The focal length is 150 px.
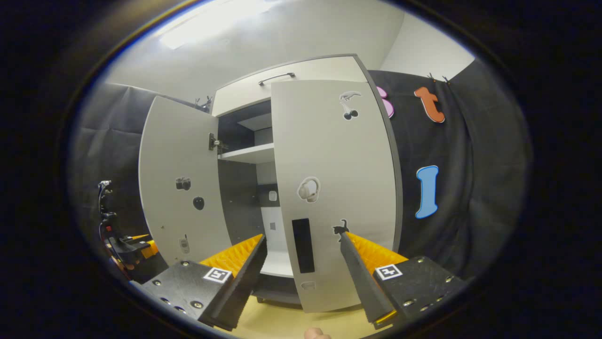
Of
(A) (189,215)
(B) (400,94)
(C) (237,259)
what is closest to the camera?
(C) (237,259)

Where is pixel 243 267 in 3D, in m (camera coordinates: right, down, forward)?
(-0.041, 0.076, 0.081)

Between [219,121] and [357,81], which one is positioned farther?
[219,121]

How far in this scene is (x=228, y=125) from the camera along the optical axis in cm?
50.4

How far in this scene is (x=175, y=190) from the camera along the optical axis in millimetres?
265

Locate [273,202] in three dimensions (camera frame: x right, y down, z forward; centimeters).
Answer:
(-13.4, 15.3, 67.5)

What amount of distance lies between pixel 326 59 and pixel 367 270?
1.850 ft

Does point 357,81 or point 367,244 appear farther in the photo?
point 357,81

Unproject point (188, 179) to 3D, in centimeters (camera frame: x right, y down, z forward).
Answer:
(-29.5, 2.0, 31.4)

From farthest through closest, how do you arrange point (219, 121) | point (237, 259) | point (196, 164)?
point (219, 121)
point (196, 164)
point (237, 259)

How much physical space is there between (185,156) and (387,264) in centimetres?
44.8

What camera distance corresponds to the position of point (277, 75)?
0.378 m

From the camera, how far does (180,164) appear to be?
290 mm

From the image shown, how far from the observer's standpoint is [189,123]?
12.23 inches

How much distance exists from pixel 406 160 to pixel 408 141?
4.19 inches

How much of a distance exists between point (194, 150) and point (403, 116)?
89.8cm

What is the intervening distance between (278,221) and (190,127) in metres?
0.567

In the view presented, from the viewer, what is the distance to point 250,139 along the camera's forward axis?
66.8 centimetres

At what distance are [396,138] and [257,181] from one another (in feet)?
2.363

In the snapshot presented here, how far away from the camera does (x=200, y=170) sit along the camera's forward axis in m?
0.358

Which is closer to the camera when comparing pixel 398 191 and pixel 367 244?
pixel 367 244

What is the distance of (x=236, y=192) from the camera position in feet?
1.762

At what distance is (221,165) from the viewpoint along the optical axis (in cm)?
46.5
